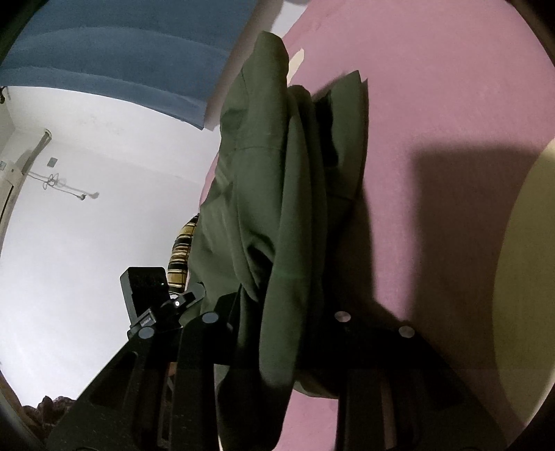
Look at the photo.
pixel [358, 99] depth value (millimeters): 117
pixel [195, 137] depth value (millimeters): 1042
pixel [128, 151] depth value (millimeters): 1129
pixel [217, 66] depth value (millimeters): 576
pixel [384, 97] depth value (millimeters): 104
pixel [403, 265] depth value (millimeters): 82
